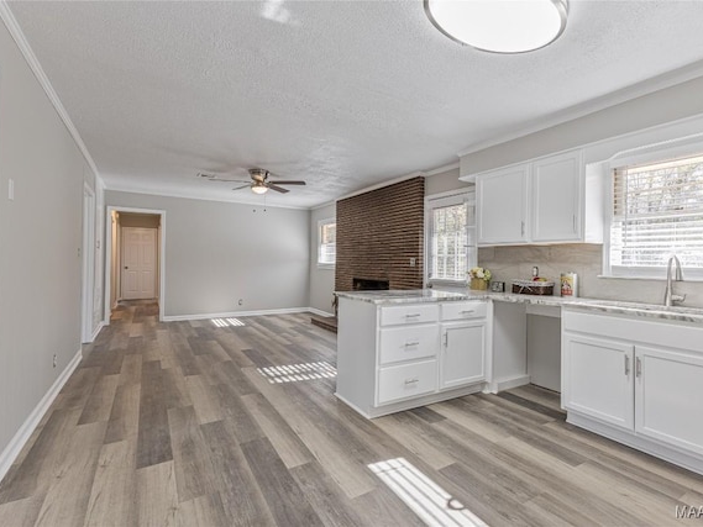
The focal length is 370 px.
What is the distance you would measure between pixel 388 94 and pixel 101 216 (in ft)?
18.5

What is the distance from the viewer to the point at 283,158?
454cm

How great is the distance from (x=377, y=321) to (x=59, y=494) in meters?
2.03

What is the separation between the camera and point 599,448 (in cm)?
236

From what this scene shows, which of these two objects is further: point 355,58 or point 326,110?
point 326,110

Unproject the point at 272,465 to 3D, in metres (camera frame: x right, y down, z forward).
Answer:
(-0.46, 1.18, 2.15)

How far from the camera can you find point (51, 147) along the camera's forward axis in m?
2.99

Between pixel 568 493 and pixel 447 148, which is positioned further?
pixel 447 148

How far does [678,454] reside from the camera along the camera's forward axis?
2149 mm

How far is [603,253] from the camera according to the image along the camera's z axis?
3002 millimetres

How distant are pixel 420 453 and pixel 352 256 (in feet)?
15.1

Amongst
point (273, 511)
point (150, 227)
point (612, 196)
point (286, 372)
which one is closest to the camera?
point (273, 511)

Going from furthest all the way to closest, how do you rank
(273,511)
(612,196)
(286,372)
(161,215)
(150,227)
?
(150,227) → (161,215) → (286,372) → (612,196) → (273,511)

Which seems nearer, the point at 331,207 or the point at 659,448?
the point at 659,448

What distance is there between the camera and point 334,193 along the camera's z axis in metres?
6.70

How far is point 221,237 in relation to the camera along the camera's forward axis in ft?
24.9

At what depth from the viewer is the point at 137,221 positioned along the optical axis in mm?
10209

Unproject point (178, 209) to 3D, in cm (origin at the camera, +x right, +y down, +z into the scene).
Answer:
(-333, -105, 717)

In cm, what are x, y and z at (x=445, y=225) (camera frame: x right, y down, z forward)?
(125, -51, 488)

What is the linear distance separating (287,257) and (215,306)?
1.83 m

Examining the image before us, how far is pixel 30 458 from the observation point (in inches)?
86.7

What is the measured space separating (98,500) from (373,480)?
1371 millimetres

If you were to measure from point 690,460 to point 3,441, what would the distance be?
153 inches
